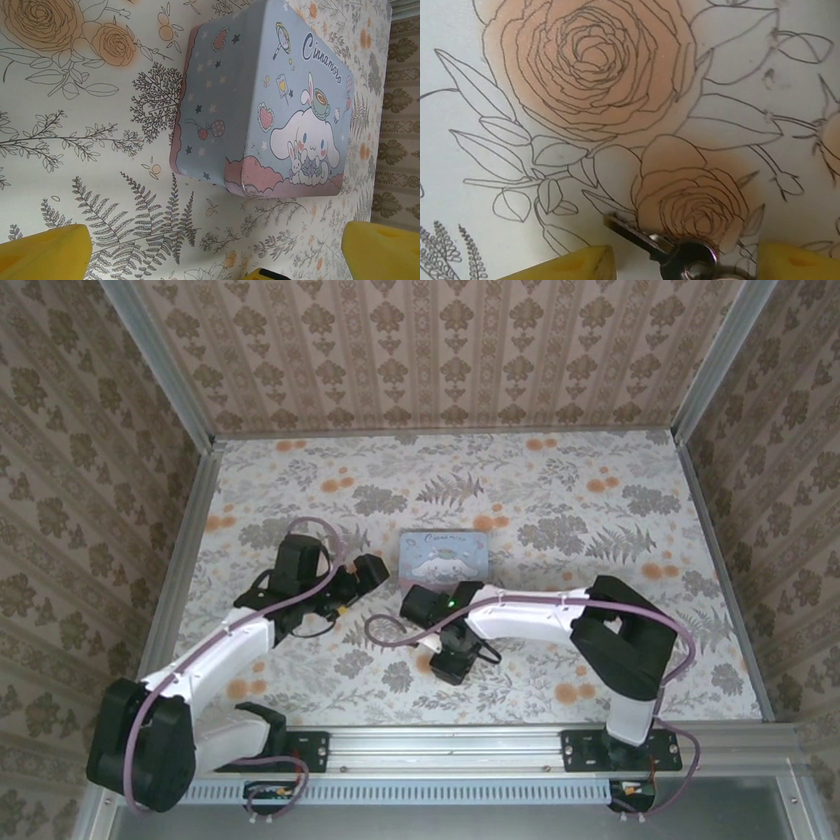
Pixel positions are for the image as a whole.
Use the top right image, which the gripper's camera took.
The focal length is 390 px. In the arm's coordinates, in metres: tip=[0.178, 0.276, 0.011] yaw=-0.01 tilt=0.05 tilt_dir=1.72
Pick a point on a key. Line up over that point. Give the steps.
Key: pixel (674, 257)
Going straight down, the gripper lands at: (685, 262)
Offset right in the picture: about -0.003 m
Offset up in the picture: about 0.002 m
Picture right, in the arm's axes = (cos(yaw), sin(yaw)) = (cos(-0.01), sin(-0.01)) = (1.000, -0.010)
Picture up, in the arm's axes = (-sin(yaw), cos(yaw)) = (0.010, 1.000)
Move = offset right * picture right + offset up * picture up = -0.003 * (1.000, -0.010) + 0.002 * (0.010, 1.000) = (-0.003, 0.002) m
New position = tip + move = (0.178, 0.276) + (-0.003, 0.002) = (0.175, 0.278) m
Distance to move = sqrt((-0.003)^2 + 0.002^2) = 0.004 m
Lined up already (within 0.02 m)? 0.004 < 0.02, so yes
